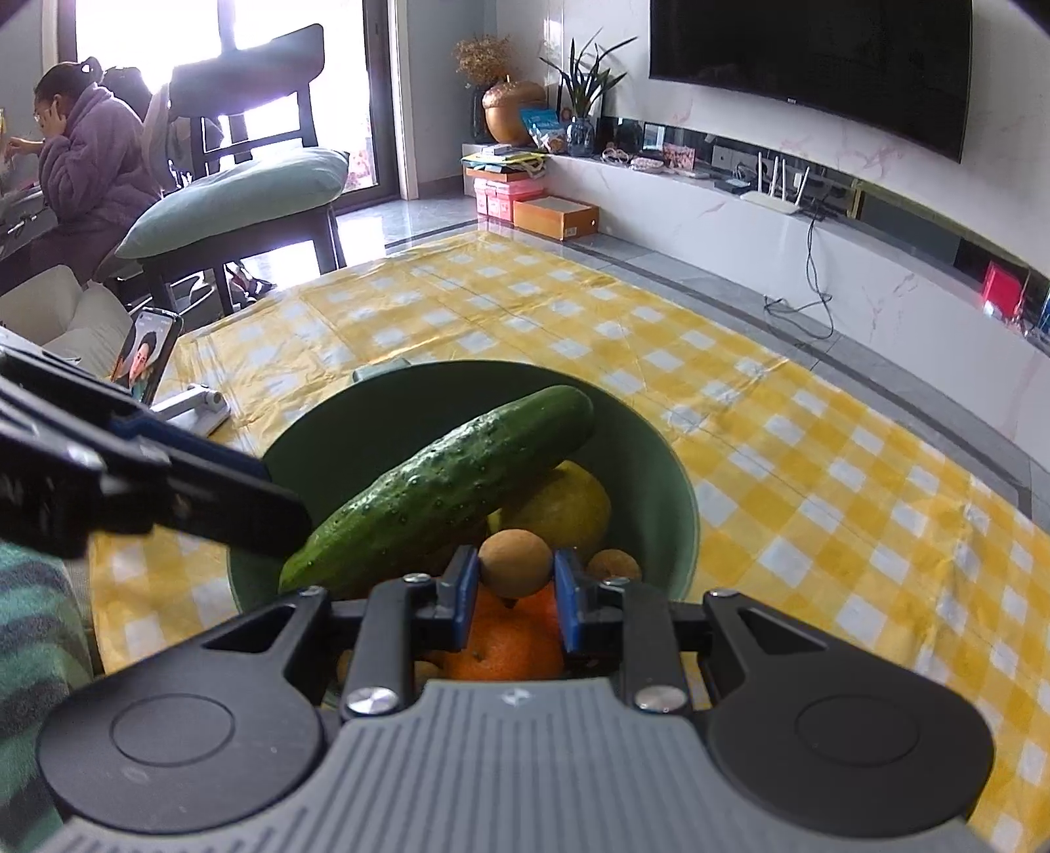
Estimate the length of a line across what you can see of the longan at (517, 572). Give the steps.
Real span ≈ 2.1 cm
Opposite edges: (512, 530), (520, 598)
Apparent span = √((520 - 512)² + (598 - 530)²) = 68 px
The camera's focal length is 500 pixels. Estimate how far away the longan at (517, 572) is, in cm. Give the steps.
Depth = focal length × real span / apparent span = 500 × 2.1 / 68 = 15.4 cm
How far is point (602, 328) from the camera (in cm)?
45.7
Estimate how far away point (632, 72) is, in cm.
159.3
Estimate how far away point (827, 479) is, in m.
0.305
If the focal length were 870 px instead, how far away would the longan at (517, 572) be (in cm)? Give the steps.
Depth = focal length × real span / apparent span = 870 × 2.1 / 68 = 26.9 cm
